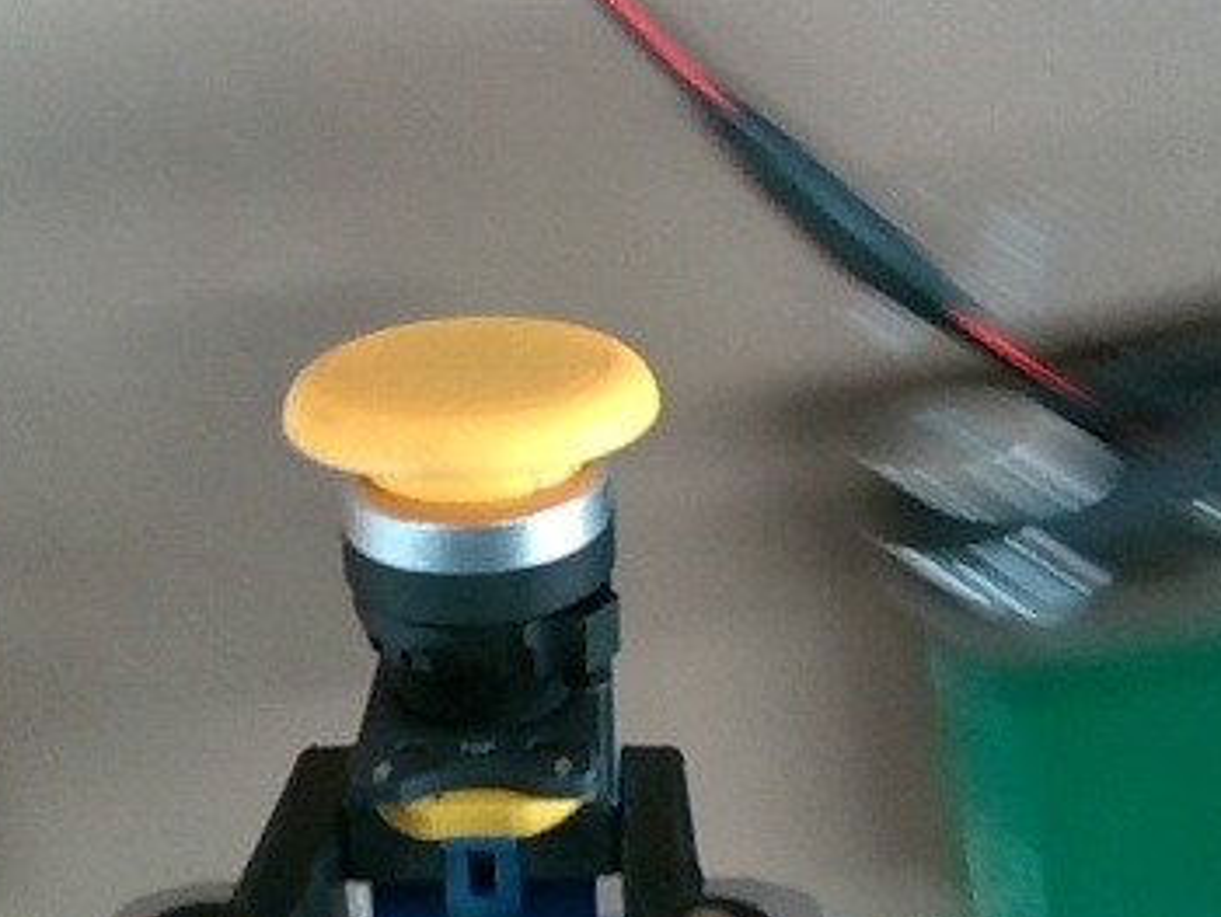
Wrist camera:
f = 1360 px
How long is the yellow button seen at (451, 406), as best you can tell?
Roughly 3.8 cm
How far does the yellow button seen at (451, 406) lie from the point of view of this shot?
Roughly 13.5 cm
